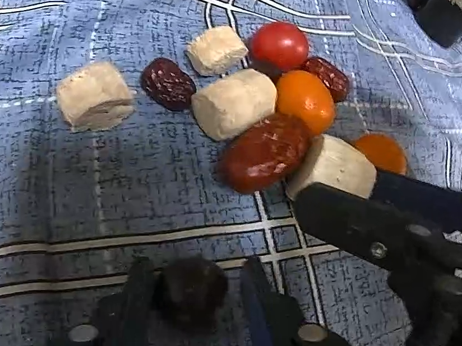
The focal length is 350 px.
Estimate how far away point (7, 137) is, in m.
0.133
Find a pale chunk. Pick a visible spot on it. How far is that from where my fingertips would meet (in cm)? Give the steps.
Where the fingertips would meet: pixel (197, 266), depth ≈ 13.1 cm
Pale chunk: pixel (94, 99), depth ≈ 12.6 cm
Forward = object depth − fingertip depth = 12.6 − 13.1 = -0.5 cm
Right of the fingertips ≈ -4.0 cm
Down from the fingertips ≈ -6.5 cm
Straight-line distance = √(forward² + right² + down²) = √((-0.5)² + (-4.0)² + (-6.5)²) = 7.6 cm
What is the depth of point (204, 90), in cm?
14.6
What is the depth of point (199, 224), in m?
0.141
